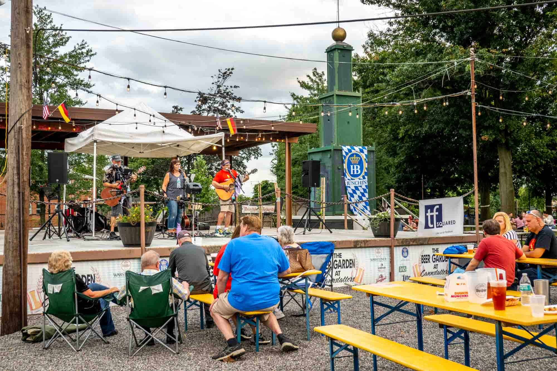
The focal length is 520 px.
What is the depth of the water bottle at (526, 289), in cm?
352.5
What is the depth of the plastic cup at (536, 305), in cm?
317.4
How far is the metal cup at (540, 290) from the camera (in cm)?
342.6
